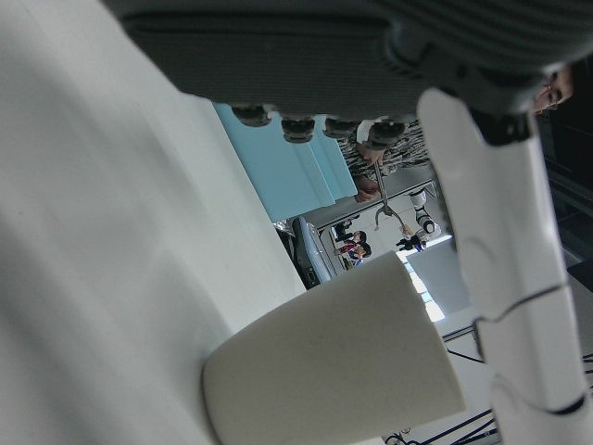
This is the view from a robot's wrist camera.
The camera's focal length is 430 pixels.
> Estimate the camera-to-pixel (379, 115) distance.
3.7 inches or so.
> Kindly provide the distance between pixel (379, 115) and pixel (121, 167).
Best guess: 6.3 inches.
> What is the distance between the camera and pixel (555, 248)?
It's about 2.9 inches away.
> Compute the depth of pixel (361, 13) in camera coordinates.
About 2.7 inches from the camera.
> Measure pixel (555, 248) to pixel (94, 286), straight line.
About 5.6 inches, straight-line.
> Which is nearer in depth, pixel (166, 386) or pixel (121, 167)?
Pretty sure it's pixel (166, 386).
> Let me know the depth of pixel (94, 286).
The depth is 6.0 inches.
